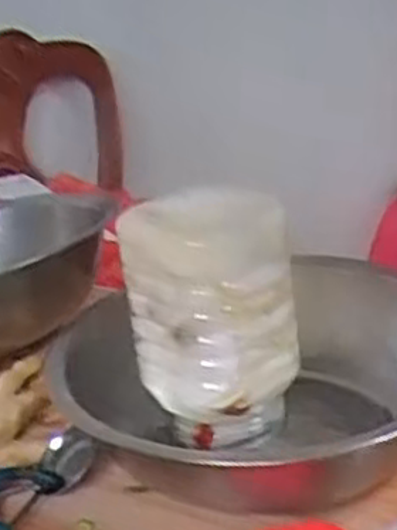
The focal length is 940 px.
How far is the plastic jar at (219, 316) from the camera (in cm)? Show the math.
Endpoints: (197, 186), (236, 444)
Physical span ~ 17.7 cm
Apparent span = sqrt((236 - 197)**2 + (444 - 186)**2) = 261 px
Distance = focal length * physical span / apparent span = 940 * 17.7 / 261 = 63.7 cm
